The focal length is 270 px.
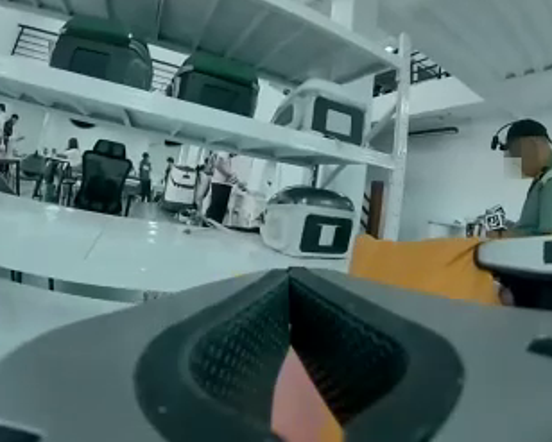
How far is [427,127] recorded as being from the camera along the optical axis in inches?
164.82

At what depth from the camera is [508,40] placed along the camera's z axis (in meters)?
1.647

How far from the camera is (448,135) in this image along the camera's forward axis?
394.0 cm

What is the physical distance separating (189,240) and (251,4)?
866 mm

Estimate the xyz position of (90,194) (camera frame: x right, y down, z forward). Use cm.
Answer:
(-182.7, -16.2, 241.5)

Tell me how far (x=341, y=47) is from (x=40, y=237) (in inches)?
47.06

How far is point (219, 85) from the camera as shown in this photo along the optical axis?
799mm

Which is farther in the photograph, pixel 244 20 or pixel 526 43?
pixel 526 43

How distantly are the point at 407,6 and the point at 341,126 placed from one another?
146.0 cm

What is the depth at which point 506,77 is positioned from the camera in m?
2.304

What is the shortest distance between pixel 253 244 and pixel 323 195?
13.57 inches

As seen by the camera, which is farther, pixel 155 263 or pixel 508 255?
pixel 155 263

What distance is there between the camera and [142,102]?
21.84 inches

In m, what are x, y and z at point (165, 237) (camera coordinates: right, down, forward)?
(-0.400, 0.072, 0.986)

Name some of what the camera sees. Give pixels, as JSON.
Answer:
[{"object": "pillow", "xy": [422, 271]}]

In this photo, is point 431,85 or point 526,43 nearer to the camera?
point 526,43

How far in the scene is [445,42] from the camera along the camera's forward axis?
1.794 metres

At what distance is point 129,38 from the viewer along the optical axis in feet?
2.079
